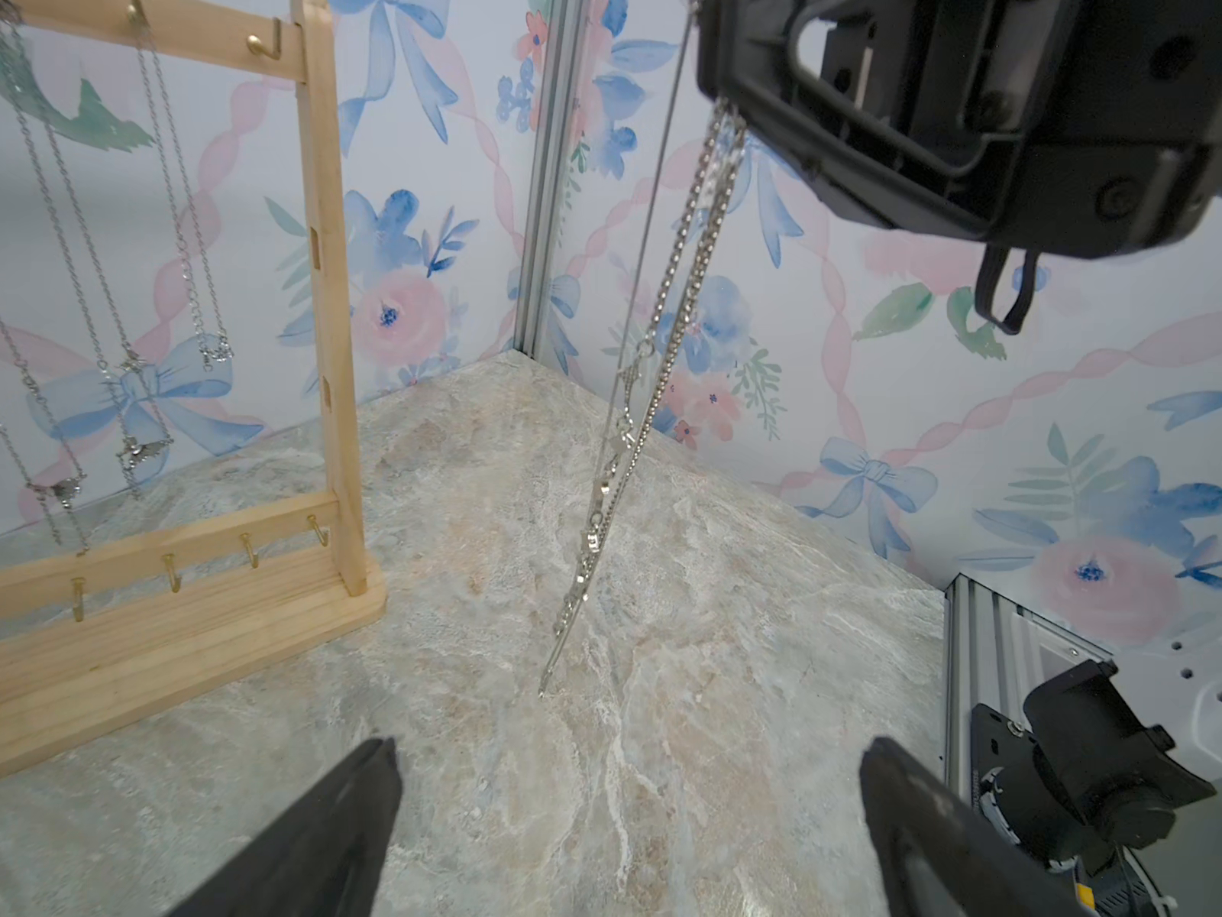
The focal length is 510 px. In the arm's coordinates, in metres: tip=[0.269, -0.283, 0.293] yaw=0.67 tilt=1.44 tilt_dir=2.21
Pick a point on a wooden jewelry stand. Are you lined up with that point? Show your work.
Wooden jewelry stand: pixel (33, 676)
Where the gripper would land if lowered vertically: below the picture
Offset right in the picture ~ -0.322 m
Offset up in the picture ~ 0.144 m
Picture right, in the arm's axes = (cos(yaw), sin(yaw)) = (cos(0.67), sin(0.67)) = (0.784, 0.621)
Picture up, in the arm's axes = (-sin(yaw), cos(yaw)) = (-0.621, 0.784)
Move = offset right * picture right + offset up * picture up = -0.322 * (0.784, 0.621) + 0.144 * (-0.621, 0.784) = (-0.342, -0.087) m
New position = tip + move = (0.269, -0.283) + (-0.342, -0.087) = (-0.073, -0.370) m
Distance to move = sqrt((-0.342)**2 + (-0.087)**2) = 0.353 m
Lined up (within 0.02 m)? 0.353 >= 0.02, so no
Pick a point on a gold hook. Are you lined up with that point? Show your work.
Gold hook: pixel (252, 43)
Where the gripper would land if lowered vertically: below the picture
Offset right in the picture ~ -0.189 m
Offset up in the picture ~ 0.241 m
Picture right, in the arm's axes = (cos(yaw), sin(yaw)) = (cos(0.67), sin(0.67)) = (0.784, 0.621)
Picture up, in the arm's axes = (-sin(yaw), cos(yaw)) = (-0.621, 0.784)
Move = offset right * picture right + offset up * picture up = -0.189 * (0.784, 0.621) + 0.241 * (-0.621, 0.784) = (-0.298, 0.072) m
New position = tip + move = (0.269, -0.283) + (-0.298, 0.072) = (-0.029, -0.211) m
Distance to move = sqrt((-0.298)**2 + 0.072**2) = 0.307 m
Lined up (within 0.02 m)? 0.307 >= 0.02, so no
